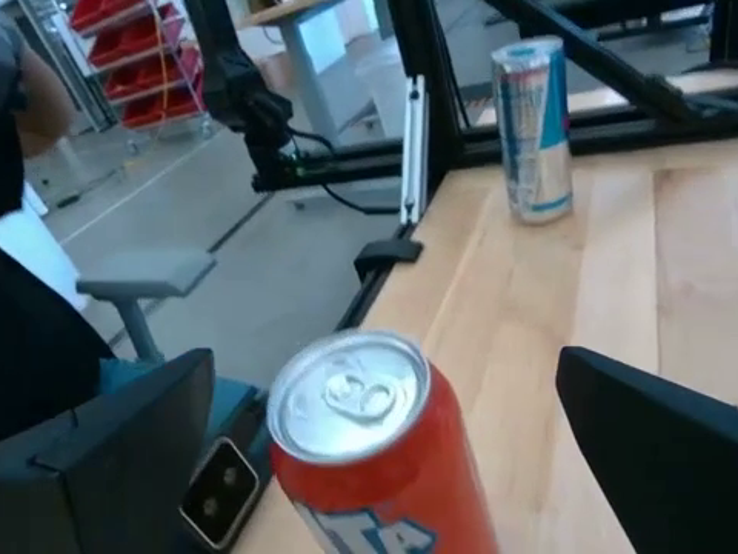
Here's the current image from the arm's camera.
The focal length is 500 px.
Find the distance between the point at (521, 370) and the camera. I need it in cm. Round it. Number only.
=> 30
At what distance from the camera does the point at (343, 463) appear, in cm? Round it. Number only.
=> 14
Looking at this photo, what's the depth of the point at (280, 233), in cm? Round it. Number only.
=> 253
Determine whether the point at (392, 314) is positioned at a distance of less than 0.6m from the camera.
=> yes
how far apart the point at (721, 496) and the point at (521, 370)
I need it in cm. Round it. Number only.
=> 24
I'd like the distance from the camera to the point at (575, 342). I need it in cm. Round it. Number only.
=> 31
